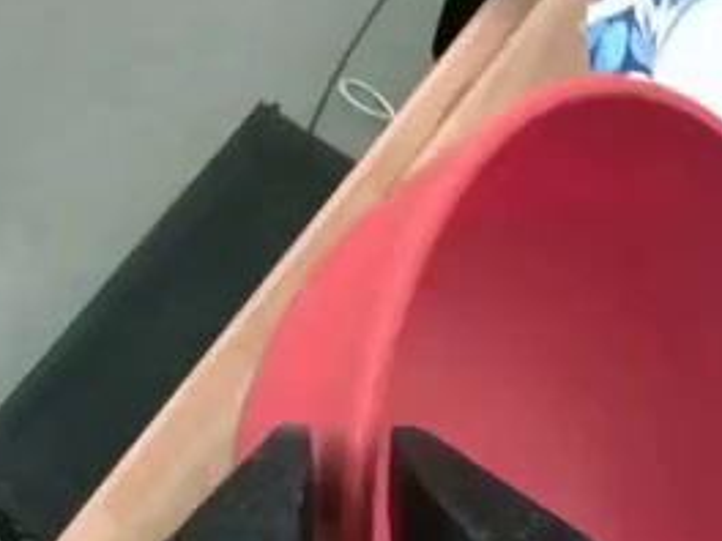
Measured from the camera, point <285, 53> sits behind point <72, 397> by 68.5 cm.
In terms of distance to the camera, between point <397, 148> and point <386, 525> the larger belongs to point <397, 148>.
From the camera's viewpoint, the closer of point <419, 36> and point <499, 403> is point <499, 403>.
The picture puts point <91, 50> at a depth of 147.1 cm.
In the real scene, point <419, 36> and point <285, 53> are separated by 23.4 cm, point to point.
